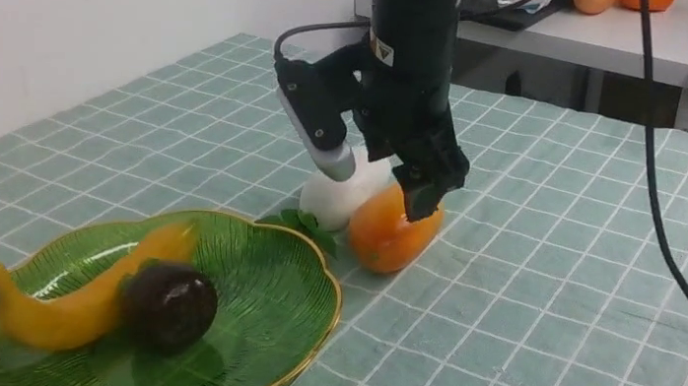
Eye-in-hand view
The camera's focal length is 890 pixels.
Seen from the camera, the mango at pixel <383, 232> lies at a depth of 69.6 centimetres.
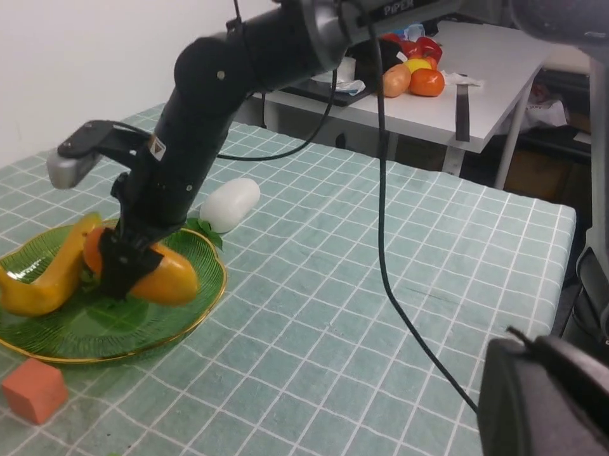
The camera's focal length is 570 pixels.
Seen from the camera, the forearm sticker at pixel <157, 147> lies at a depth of 48.2 centimetres.
